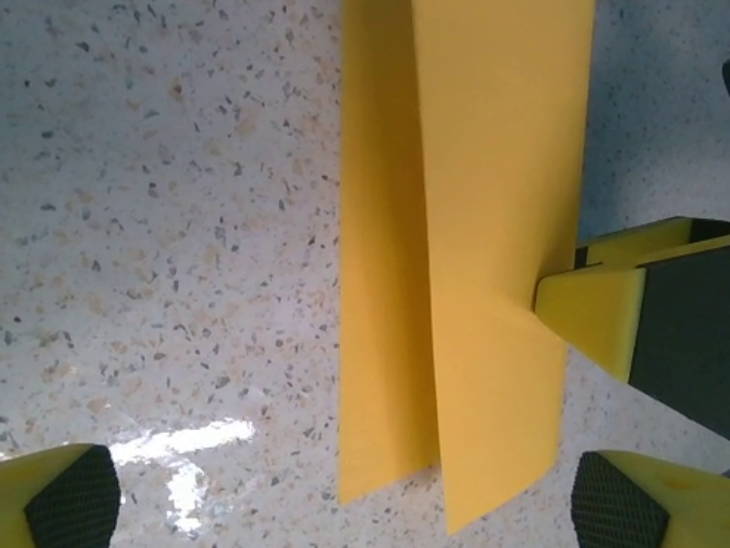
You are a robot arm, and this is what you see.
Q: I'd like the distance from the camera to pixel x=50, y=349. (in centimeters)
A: 12.9
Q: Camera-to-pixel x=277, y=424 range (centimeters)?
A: 17.4
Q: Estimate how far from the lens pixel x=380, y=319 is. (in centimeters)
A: 19.7
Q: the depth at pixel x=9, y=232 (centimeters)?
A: 11.9
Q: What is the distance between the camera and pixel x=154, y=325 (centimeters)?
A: 14.4
